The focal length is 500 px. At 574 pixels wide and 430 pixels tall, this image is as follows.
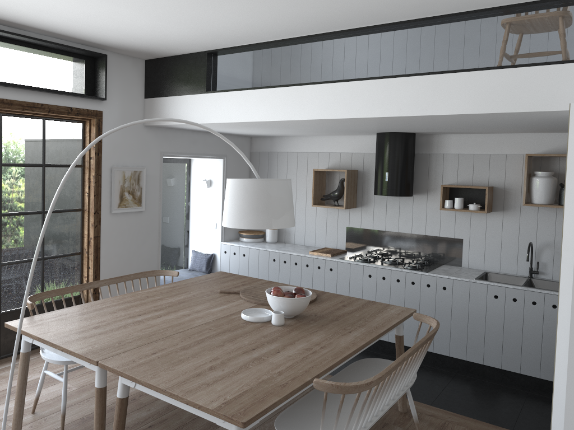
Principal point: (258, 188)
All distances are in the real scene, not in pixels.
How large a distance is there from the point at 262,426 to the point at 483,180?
131 inches

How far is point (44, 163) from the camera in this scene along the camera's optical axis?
4.56m

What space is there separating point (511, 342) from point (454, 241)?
3.86ft

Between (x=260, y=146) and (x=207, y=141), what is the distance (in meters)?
0.90

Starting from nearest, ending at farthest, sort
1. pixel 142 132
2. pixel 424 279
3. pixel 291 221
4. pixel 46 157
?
pixel 291 221
pixel 46 157
pixel 424 279
pixel 142 132

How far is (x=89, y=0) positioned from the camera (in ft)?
11.0

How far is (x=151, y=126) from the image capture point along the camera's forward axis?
536cm

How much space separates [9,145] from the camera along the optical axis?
169 inches

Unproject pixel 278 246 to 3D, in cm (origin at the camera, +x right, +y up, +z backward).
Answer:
(25, -73, -621)

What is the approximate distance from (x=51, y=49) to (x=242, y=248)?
3.15 meters

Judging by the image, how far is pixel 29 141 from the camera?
4.44 m

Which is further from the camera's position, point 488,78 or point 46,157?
point 46,157

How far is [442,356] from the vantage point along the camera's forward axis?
4.80 m

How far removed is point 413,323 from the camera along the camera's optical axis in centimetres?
496

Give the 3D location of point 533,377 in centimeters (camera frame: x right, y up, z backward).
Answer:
(242, -166, -434)

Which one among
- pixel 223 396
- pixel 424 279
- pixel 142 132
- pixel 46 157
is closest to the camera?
pixel 223 396

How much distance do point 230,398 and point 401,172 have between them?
3.64 meters

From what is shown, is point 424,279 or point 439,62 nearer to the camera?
point 439,62

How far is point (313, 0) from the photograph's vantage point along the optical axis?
3.23 m

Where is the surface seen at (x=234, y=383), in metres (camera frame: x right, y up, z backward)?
(-0.11, -0.90, -2.29)

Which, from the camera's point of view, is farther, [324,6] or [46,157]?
[46,157]

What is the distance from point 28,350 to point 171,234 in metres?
3.51

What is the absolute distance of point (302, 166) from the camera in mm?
6348
